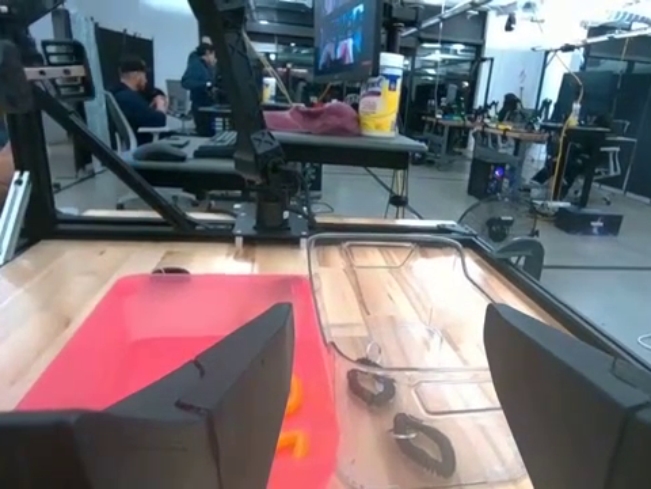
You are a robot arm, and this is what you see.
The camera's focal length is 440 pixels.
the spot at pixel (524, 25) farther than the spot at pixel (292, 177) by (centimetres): 402
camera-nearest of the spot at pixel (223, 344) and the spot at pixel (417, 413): spot at pixel (223, 344)
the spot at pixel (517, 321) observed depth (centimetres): 9
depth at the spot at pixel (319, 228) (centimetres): 81
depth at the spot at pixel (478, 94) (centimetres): 499
